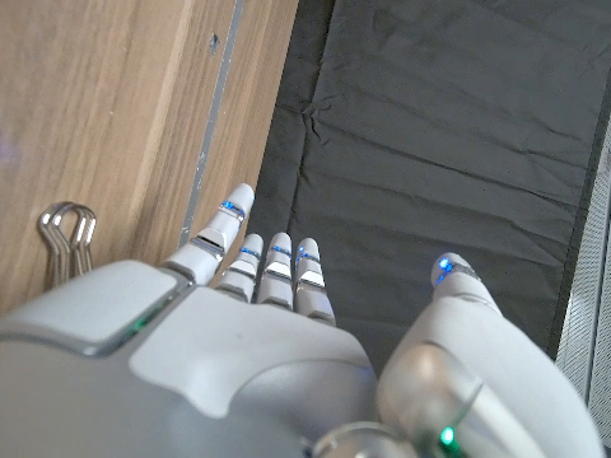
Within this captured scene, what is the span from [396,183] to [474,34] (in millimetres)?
414

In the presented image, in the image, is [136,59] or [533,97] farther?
[533,97]

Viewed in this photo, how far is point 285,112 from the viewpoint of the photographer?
62.3 centimetres

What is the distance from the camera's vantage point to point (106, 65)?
5.51 inches

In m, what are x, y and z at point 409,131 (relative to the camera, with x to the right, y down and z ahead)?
(0.253, -0.217, 0.667)

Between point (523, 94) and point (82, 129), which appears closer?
point (82, 129)

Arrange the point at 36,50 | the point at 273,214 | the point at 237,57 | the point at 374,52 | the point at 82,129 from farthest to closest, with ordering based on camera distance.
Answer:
the point at 374,52
the point at 273,214
the point at 237,57
the point at 82,129
the point at 36,50

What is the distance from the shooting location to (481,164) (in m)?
0.680

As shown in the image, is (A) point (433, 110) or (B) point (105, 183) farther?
(A) point (433, 110)

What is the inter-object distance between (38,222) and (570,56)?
1.068 meters

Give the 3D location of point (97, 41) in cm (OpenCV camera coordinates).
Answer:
(-8.9, -7.5, 13.2)

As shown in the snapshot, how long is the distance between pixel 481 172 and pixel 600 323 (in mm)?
1168

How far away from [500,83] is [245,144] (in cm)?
69.9

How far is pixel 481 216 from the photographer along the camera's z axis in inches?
26.57

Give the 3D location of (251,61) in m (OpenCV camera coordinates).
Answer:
(-0.062, -0.184, 0.347)

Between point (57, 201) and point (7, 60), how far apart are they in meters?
0.049

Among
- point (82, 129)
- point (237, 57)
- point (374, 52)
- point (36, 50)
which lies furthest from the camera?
point (374, 52)

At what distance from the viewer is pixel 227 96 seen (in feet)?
0.957

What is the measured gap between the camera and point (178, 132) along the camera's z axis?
21.6cm

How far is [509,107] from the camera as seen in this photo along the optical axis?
27.20 inches

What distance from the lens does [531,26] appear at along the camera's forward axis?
0.690m

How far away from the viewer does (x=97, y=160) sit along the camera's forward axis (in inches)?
5.75

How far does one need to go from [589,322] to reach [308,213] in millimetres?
1531
